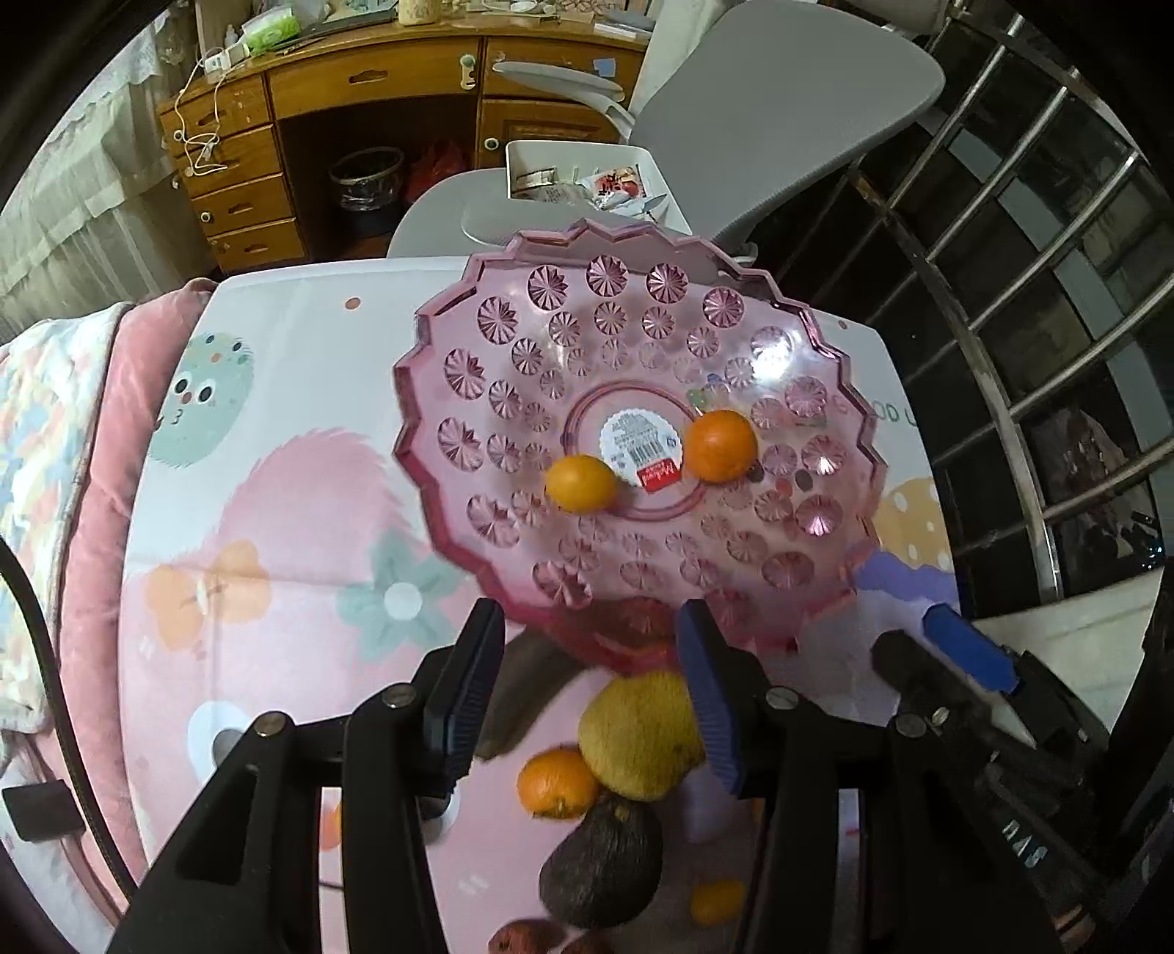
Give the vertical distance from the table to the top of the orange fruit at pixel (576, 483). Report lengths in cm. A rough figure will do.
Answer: Its top is 3 cm up.
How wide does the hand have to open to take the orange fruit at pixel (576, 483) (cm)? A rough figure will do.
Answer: Around 4 cm, I'd say.
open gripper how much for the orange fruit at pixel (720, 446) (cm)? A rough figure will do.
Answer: That'd be about 4 cm.
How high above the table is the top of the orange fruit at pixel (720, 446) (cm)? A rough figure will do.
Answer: It reaches 5 cm.
